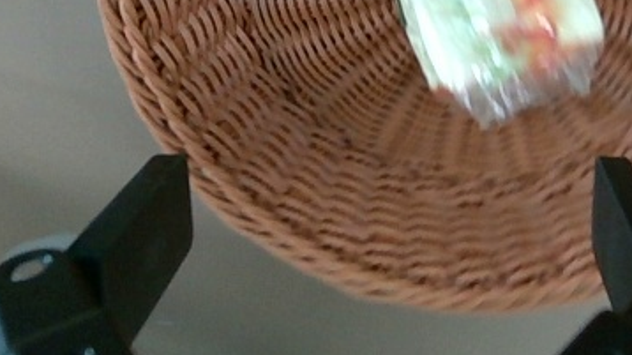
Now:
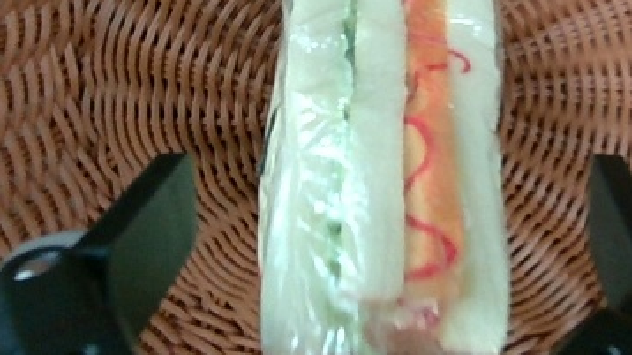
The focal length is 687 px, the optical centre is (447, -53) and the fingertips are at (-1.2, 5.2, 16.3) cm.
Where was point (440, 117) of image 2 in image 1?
out of view
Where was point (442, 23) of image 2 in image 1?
out of view
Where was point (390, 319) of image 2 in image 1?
[517, 35]
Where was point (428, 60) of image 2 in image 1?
out of view
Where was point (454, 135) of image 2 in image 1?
out of view
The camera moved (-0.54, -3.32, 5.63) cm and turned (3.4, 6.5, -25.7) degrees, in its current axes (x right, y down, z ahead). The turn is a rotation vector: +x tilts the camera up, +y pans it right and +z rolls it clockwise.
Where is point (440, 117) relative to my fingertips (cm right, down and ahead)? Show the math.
In image 1: out of view, so can't triangulate
Depth by eye ~ 15.0 cm
Right of the camera = (x - centre x) * depth / focal length = (440 - 447) * 15.0 / 687 = -0.2 cm
Down from the camera = (y - centre y) * depth / focal length = (117 - (-53)) * 15.0 / 687 = 3.7 cm
Offset = (right, down, depth) - fingertips = (-0.2, 3.7, 15.0) - (-1.2, 5.2, 16.3) = (1.0, -1.5, -1.3) cm
Between the fingers? maybe
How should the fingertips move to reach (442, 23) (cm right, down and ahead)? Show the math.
In image 1: out of view, so can't triangulate
Depth by eye ~ 16.6 cm
Right of the camera = (x - centre x) * depth / focal length = (442 - 447) * 16.6 / 687 = -0.1 cm
Down from the camera = (y - centre y) * depth / focal length = (23 - (-53)) * 16.6 / 687 = 1.8 cm
Offset = (right, down, depth) - fingertips = (-0.1, 1.8, 16.6) - (-1.2, 5.2, 16.3) = (1.1, -3.4, 0.3) cm
Between the fingers? no
